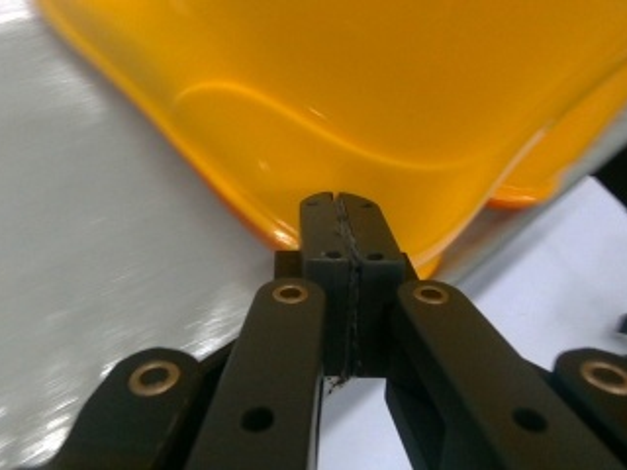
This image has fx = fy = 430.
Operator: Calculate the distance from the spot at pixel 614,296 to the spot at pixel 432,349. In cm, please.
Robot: 44.0 cm.
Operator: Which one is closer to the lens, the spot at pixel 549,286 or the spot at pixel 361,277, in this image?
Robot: The spot at pixel 361,277.
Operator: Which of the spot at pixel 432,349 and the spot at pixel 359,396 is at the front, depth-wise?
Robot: The spot at pixel 432,349.
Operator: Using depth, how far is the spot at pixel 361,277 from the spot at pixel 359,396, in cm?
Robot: 24.6 cm.
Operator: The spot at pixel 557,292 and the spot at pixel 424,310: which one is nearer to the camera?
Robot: The spot at pixel 424,310.
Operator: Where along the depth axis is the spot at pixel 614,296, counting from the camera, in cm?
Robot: 40.7 cm.
